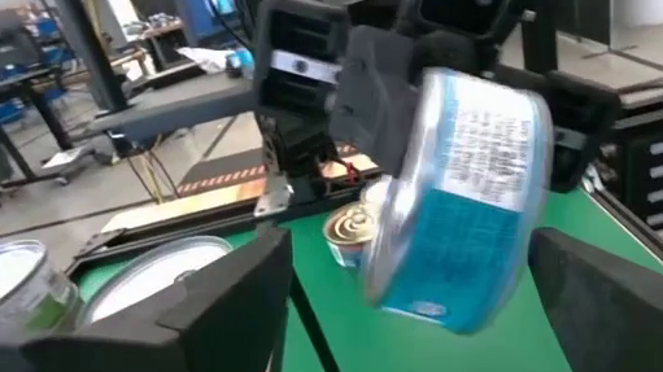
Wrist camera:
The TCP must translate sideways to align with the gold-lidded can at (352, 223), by 1.5 in left.
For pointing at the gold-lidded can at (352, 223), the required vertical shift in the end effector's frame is down.
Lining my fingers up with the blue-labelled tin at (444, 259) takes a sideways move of 0.3 in right.
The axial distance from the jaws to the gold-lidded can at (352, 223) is 14.1 in.
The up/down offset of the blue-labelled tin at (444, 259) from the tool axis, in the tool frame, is 0.1 in down.
